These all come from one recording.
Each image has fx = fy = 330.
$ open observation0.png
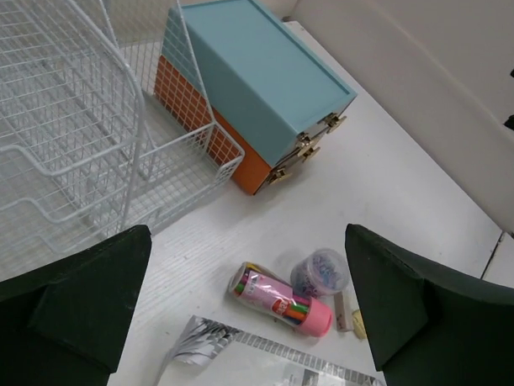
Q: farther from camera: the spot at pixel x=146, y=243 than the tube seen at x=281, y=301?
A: No
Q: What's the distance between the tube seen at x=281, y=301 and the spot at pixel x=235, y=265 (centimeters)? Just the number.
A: 7.8
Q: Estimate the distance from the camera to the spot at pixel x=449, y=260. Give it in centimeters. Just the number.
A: 59.6
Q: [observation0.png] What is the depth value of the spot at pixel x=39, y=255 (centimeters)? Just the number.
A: 34.5
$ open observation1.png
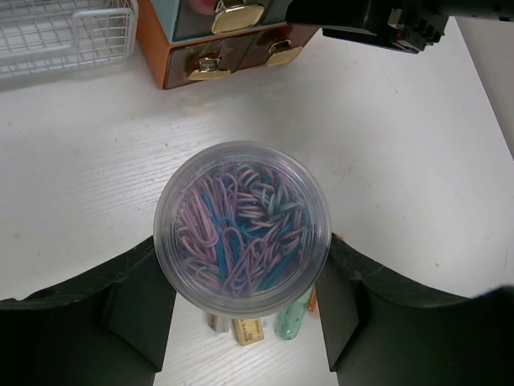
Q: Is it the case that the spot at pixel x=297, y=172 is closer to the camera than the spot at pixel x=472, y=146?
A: Yes
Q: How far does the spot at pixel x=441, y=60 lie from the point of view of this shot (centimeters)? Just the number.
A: 47.8
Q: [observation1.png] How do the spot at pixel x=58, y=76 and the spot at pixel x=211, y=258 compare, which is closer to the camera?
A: spot at pixel x=211, y=258
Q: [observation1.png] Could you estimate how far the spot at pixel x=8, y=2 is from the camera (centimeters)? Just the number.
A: 28.3
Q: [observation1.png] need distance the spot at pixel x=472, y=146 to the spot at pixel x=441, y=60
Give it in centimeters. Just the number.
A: 13.3
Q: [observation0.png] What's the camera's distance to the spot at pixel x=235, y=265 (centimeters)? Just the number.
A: 42.8
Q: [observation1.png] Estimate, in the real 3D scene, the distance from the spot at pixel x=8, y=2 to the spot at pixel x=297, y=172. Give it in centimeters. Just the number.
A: 32.2
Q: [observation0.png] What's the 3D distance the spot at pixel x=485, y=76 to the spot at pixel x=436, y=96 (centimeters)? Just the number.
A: 9.3
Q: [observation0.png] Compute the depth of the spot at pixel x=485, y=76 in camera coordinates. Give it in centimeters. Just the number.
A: 63.3
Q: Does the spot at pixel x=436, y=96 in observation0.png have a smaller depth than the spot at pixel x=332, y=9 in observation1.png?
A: No
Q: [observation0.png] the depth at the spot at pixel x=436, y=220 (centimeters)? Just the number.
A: 64.2
